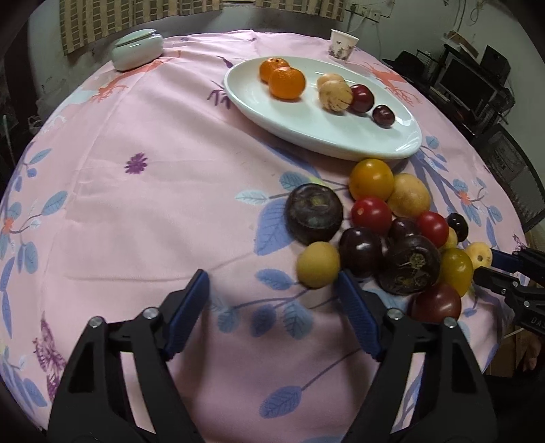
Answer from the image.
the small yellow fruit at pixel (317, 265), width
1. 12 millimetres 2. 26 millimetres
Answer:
2. 26 millimetres
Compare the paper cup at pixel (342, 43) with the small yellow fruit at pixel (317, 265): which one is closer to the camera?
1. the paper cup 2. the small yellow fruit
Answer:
2. the small yellow fruit
